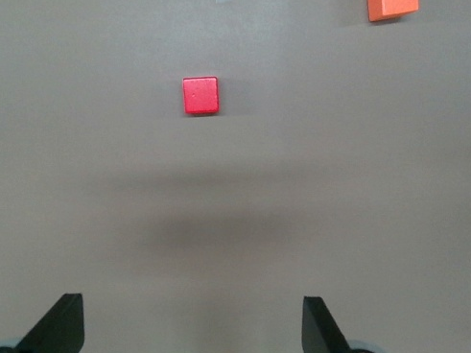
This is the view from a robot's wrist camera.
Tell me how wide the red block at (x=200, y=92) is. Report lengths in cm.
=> Looks like 4.9 centimeters.
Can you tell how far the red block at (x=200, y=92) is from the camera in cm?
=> It's roughly 52.5 centimeters from the lens.
